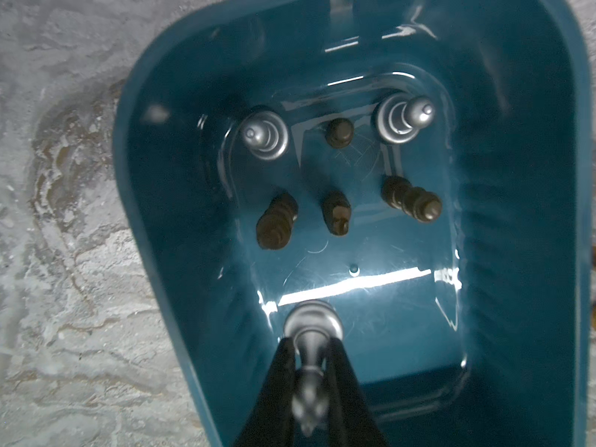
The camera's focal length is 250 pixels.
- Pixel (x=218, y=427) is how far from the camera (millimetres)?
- It's 119 millimetres away.
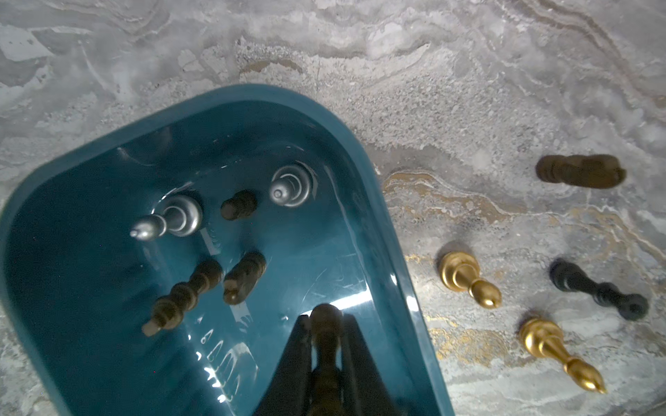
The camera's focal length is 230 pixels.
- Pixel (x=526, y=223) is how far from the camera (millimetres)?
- It's 151 millimetres away.
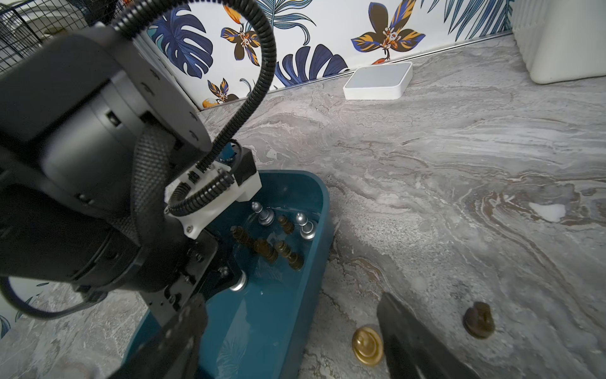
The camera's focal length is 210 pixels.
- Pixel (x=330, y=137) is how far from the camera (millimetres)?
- It's 375 millimetres away.
